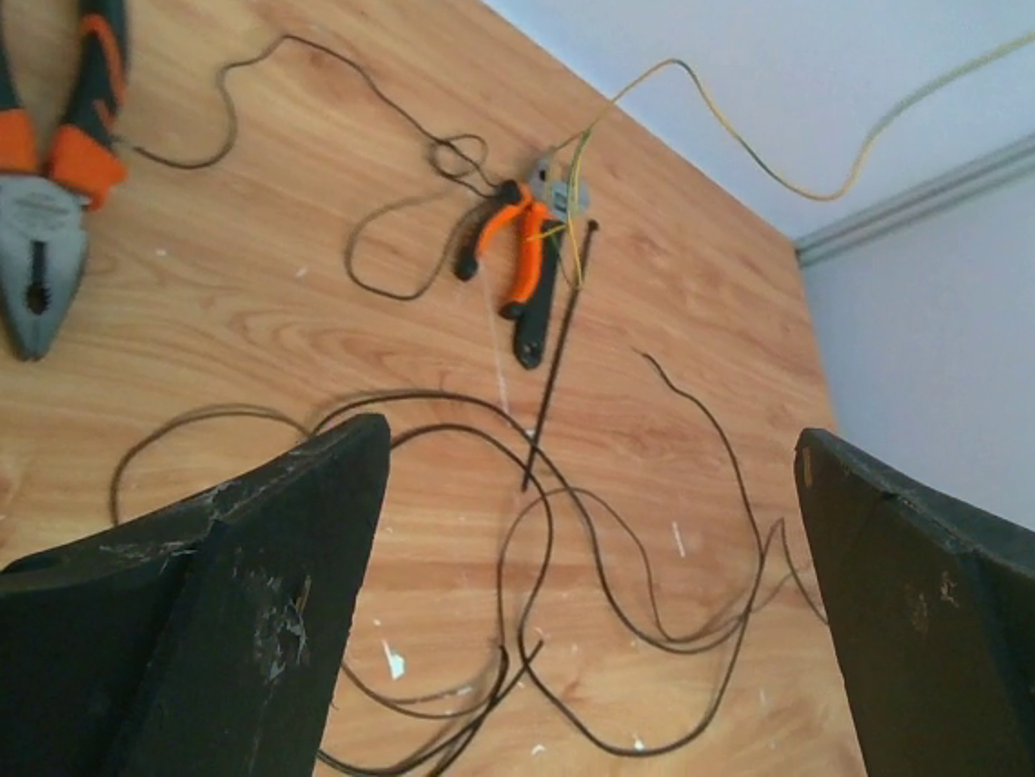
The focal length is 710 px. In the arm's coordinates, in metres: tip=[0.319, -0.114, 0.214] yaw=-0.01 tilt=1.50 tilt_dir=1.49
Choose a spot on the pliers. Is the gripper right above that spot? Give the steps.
Pliers: pixel (46, 196)
Where the gripper would land: (198, 596)
Error right in the picture ≈ -0.104 m
Error up in the picture ≈ 0.118 m
Picture right, in the arm's axes = (cos(yaw), sin(yaw)) = (cos(-0.01), sin(-0.01)) = (1.000, -0.010)
Picture up, in the arm's axes = (-sin(yaw), cos(yaw)) = (0.010, 1.000)
Move = error right * picture right + error up * picture up = -0.104 * (1.000, -0.010) + 0.118 * (0.010, 1.000) = (-0.103, 0.119) m
New position = tip + move = (0.319, -0.114) + (-0.103, 0.119) = (0.216, 0.005) m
Length of the move = sqrt((-0.103)^2 + 0.119^2) = 0.157 m
Lined up (within 0.02 m)? 0.157 >= 0.02, so no
